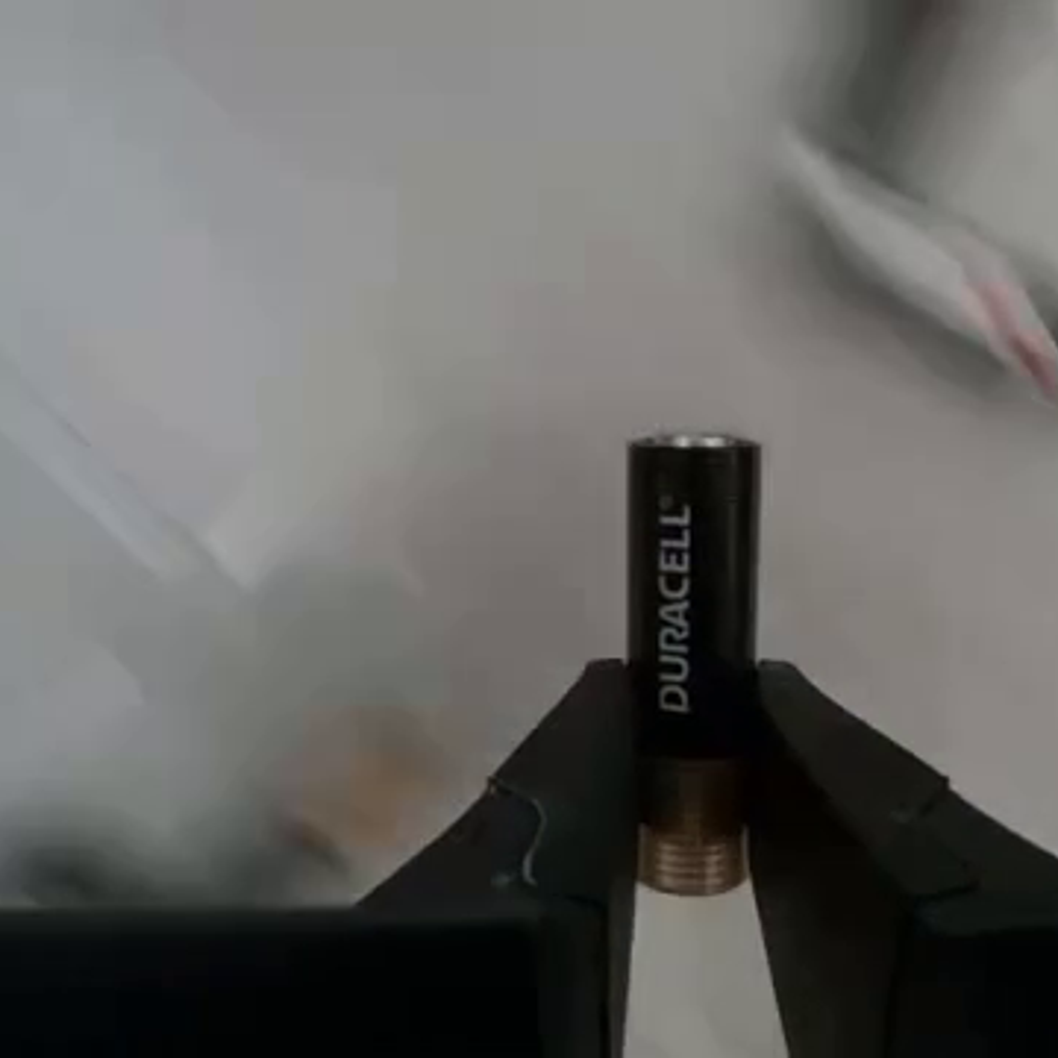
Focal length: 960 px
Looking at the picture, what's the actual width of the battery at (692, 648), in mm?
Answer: I'd estimate 12 mm.
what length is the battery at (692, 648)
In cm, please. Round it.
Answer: About 5 cm.
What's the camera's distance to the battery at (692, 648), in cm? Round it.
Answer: The camera is 9 cm from the battery at (692, 648).
